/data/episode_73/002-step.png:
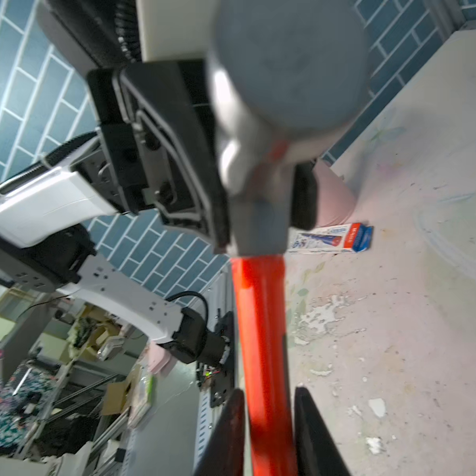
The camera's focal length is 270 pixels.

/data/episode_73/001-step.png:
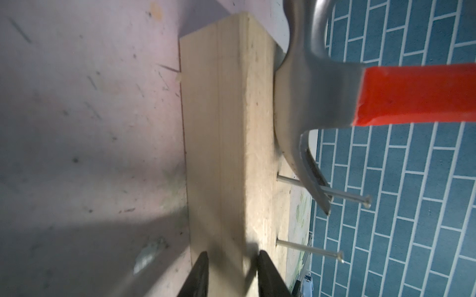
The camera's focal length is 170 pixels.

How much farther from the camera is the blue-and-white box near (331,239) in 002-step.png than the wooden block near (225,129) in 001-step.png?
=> 41.5 cm
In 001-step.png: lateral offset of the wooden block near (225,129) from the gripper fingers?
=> left by 0.3 cm
